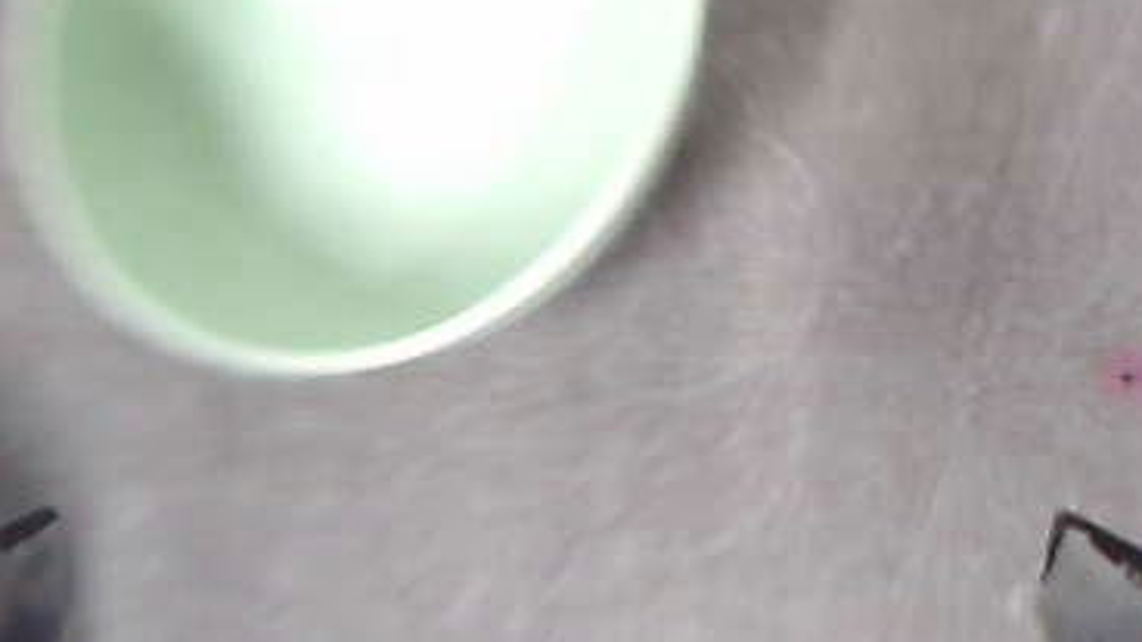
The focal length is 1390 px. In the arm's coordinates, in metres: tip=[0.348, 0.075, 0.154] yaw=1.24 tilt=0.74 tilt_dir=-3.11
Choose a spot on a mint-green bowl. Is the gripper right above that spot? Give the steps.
Mint-green bowl: pixel (358, 10)
Going straight down, the gripper lands at: (783, 635)
Error right in the image ≈ -0.084 m
Error up in the image ≈ 0.132 m
Image right, in the arm's axes = (cos(yaw), sin(yaw)) = (cos(1.24), sin(1.24)) = (0.325, 0.946)
Image up, in the arm's axes = (-sin(yaw), cos(yaw)) = (-0.946, 0.325)
Move = error right · image right + error up · image up = -0.084 · (0.325, 0.946) + 0.132 · (-0.946, 0.325) = (-0.152, -0.037) m
Goal = tip + move = (0.348, 0.075) + (-0.152, -0.037) = (0.196, 0.038) m
Length of the move = √((-0.152)² + (-0.037)²) = 0.156 m
Lined up (within 0.02 m)? 0.156 ≥ 0.02, so no
